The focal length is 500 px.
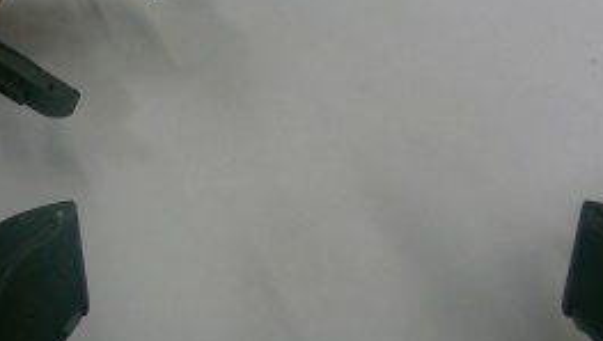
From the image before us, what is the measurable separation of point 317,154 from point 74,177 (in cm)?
12.2

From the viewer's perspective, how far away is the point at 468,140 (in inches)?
10.52

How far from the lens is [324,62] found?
0.30 metres

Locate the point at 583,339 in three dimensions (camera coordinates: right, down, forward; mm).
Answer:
(116, 70, 207)

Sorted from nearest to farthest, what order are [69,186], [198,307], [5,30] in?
[198,307] → [69,186] → [5,30]

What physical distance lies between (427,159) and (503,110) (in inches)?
2.30

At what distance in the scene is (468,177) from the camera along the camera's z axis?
253mm

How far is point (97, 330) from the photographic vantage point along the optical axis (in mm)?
200

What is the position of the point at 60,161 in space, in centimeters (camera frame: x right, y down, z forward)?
(-12.3, -0.5, 24.9)

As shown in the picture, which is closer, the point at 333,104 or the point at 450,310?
the point at 450,310

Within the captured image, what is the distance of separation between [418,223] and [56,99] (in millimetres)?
171

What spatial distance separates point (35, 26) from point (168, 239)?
179mm

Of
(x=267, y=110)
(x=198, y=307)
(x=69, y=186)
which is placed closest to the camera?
(x=198, y=307)

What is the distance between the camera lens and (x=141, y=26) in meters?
0.31

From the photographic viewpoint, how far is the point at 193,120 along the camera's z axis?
0.879 feet

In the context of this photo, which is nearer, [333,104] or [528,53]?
[333,104]

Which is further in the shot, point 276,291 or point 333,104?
point 333,104

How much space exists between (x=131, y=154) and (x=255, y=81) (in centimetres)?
8.2

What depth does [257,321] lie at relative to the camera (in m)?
0.20

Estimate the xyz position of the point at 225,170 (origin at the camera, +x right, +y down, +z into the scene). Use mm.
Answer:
(-38, 0, 249)

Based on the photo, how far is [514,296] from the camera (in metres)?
0.22

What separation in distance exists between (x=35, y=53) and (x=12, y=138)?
6.5 cm

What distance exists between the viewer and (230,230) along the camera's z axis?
0.754 ft
